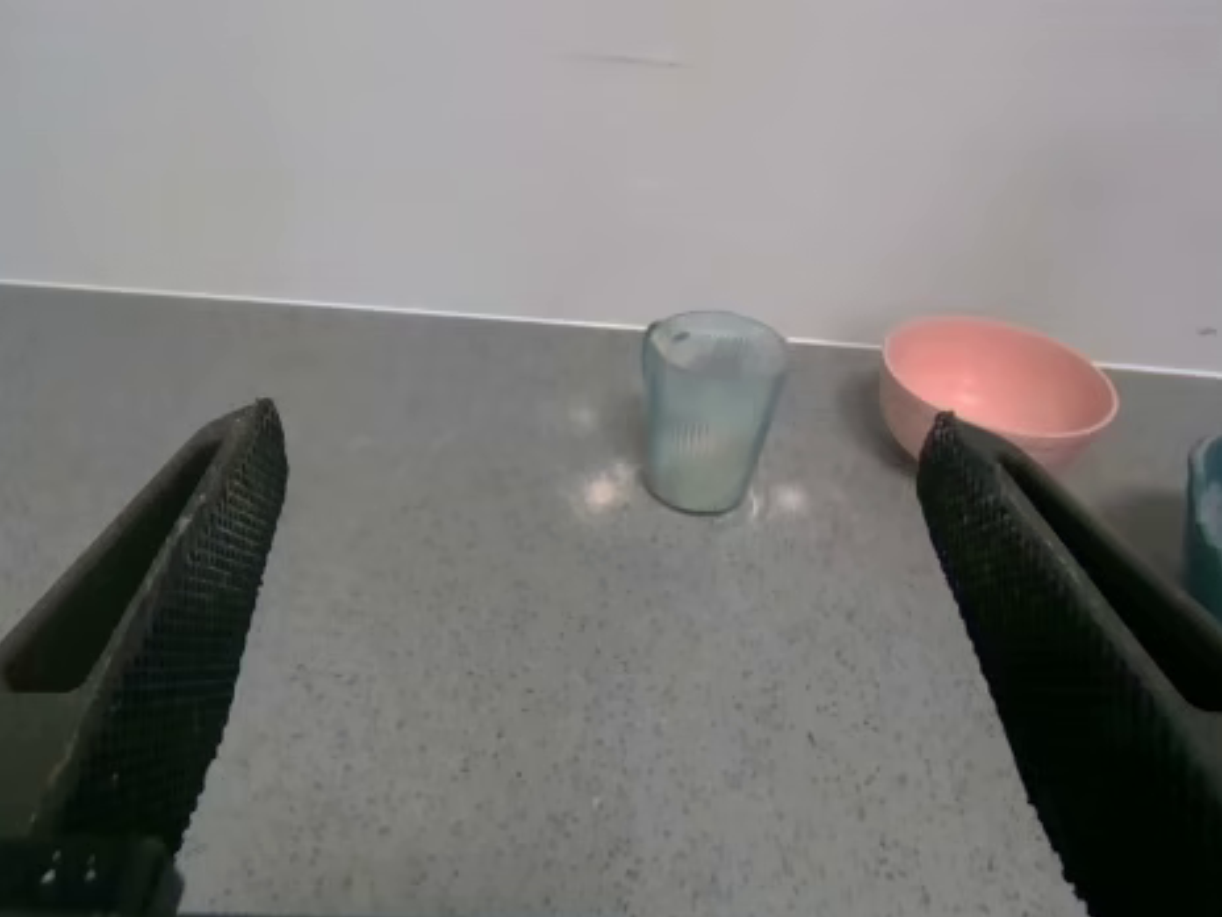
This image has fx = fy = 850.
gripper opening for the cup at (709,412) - 0.077 meters.
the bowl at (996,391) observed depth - 0.609 meters.
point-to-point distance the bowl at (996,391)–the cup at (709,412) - 0.248 meters.
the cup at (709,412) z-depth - 0.513 meters.
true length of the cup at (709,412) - 0.129 meters.
